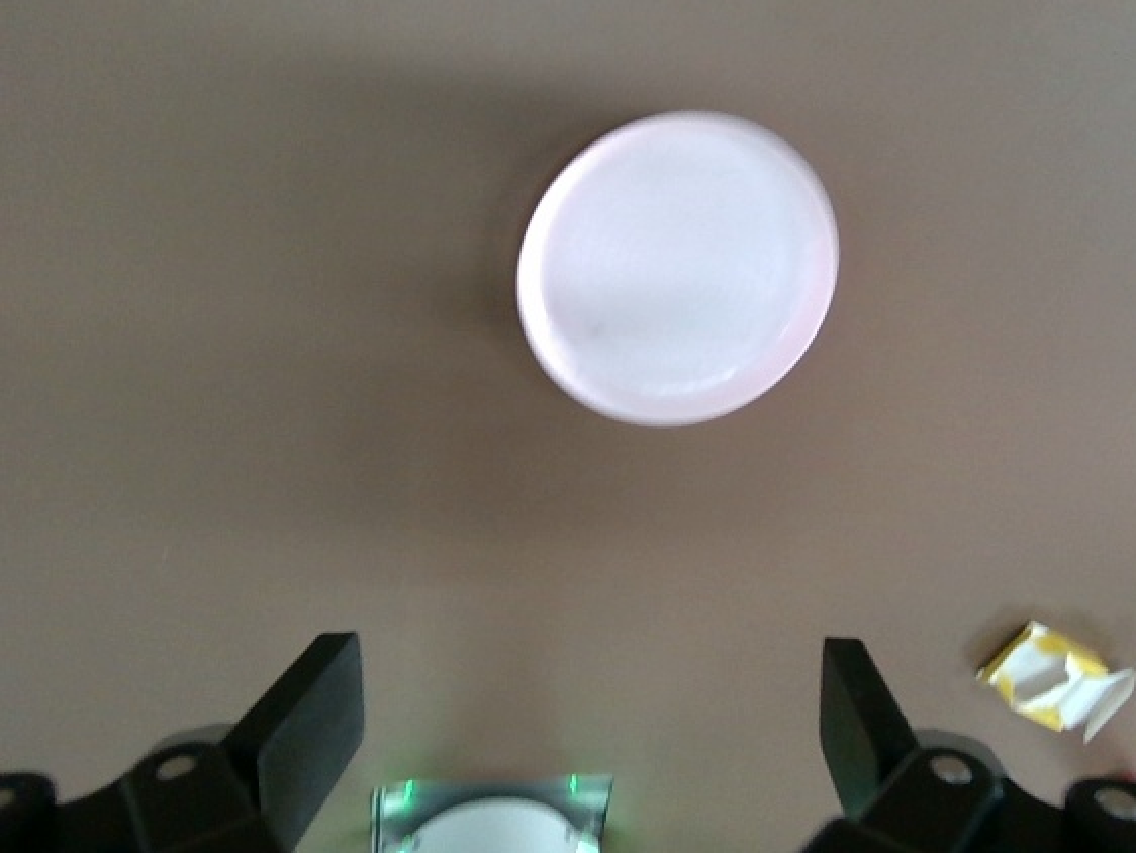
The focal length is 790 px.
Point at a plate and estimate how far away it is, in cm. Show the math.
Pixel: (680, 251)
Endpoints: (559, 386), (795, 150)
Size in the image = √((795 - 559)² + (386 - 150)²) = 334 px
Real size ≈ 19.1 cm
Distance = focal length · real size / size in the image = 790 · 19.1 / 334 = 45.2 cm
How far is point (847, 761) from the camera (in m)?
0.129
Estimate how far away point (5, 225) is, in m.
0.395
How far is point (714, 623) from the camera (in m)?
0.600
